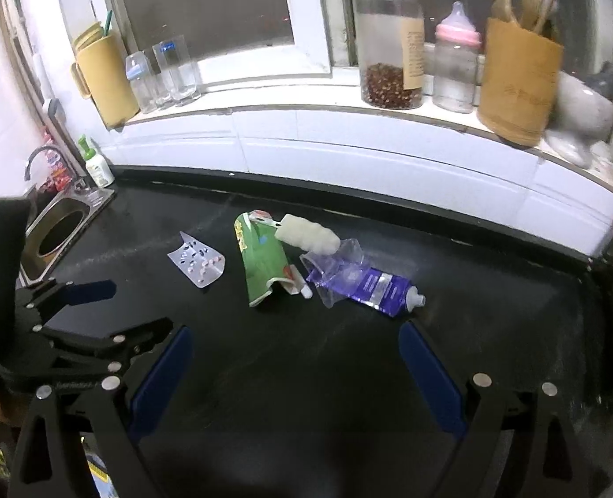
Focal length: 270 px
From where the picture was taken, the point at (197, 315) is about 340 mm away.
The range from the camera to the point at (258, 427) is 242 mm.
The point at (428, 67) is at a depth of 281 mm.
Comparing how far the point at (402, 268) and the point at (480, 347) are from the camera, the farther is the point at (402, 268).
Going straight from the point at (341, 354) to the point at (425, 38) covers 421 mm.
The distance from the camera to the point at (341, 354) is 287 mm.
